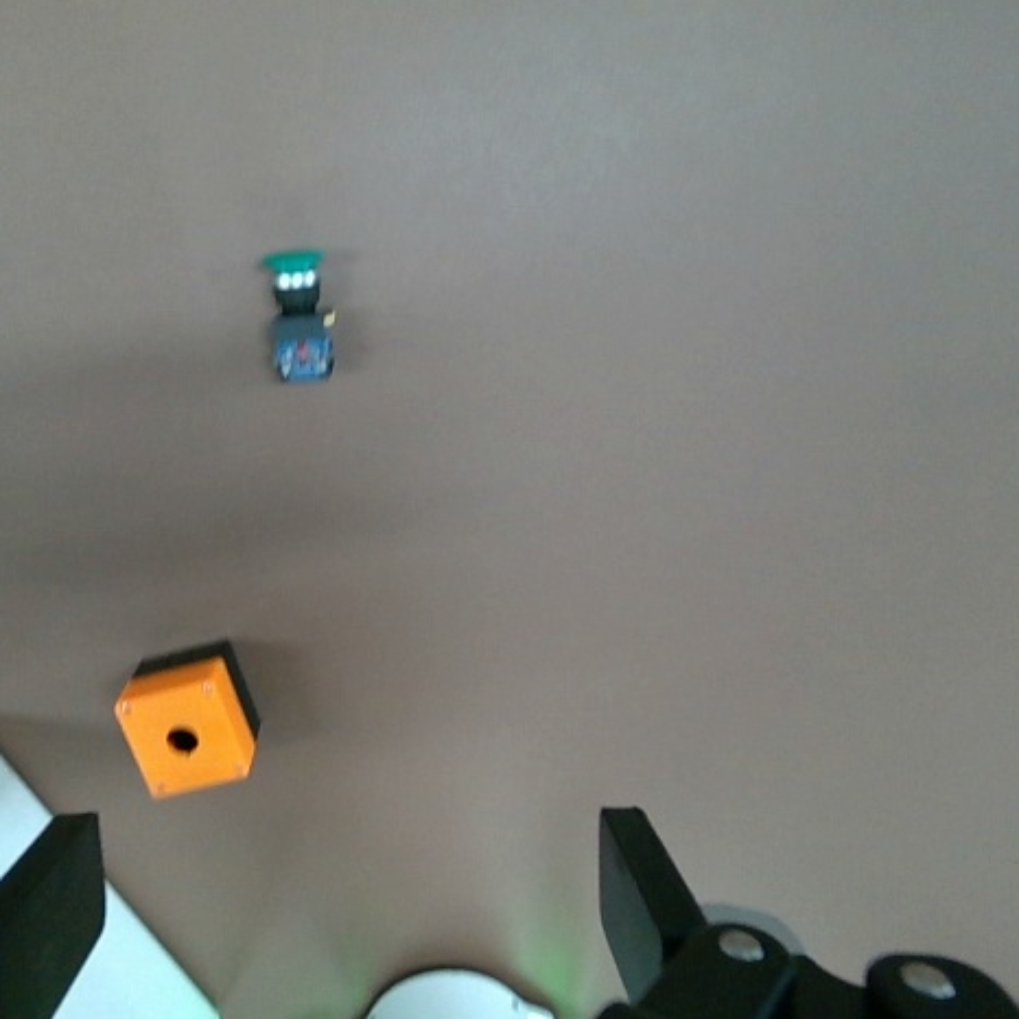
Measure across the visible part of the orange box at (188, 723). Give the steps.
Real size ~ 9.7 cm
Endpoints: (172, 655), (204, 787)
Apparent size = sqrt((204 - 172)**2 + (787 - 655)**2) = 136 px
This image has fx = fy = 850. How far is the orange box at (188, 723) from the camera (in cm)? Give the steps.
Depth = focal length * real size / apparent size = 850 * 9.7 / 136 = 60.6 cm
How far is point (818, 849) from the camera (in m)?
0.701
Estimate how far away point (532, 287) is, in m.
0.549
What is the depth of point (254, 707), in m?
0.644
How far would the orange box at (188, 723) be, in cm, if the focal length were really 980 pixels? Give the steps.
Depth = focal length * real size / apparent size = 980 * 9.7 / 136 = 69.9 cm
